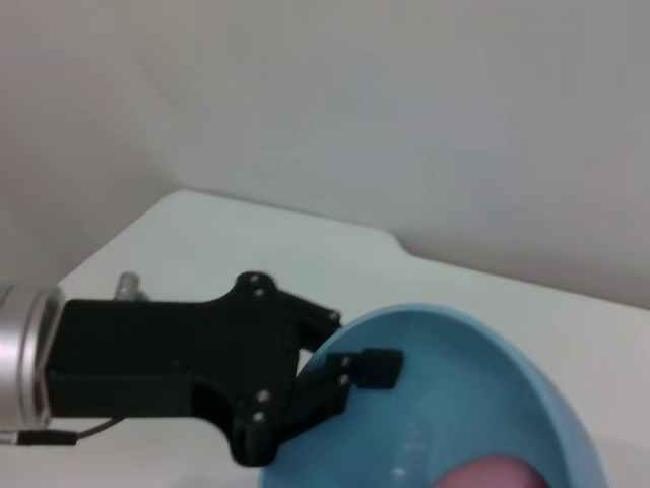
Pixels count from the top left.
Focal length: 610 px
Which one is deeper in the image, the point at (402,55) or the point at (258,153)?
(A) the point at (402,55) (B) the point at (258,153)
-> B
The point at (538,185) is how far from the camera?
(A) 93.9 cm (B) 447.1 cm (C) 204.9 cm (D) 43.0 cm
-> D
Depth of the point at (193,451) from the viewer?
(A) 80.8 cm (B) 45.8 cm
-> B
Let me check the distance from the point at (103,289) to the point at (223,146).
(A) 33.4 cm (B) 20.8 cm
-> B
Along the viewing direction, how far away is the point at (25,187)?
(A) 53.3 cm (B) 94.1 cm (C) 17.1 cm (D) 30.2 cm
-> B
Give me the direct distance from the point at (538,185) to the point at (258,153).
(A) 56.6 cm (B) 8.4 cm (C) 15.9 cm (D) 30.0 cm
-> D
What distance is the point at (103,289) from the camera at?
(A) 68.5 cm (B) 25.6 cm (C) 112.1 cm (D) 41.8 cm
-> A
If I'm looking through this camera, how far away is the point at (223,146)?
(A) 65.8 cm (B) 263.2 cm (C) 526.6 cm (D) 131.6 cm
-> A
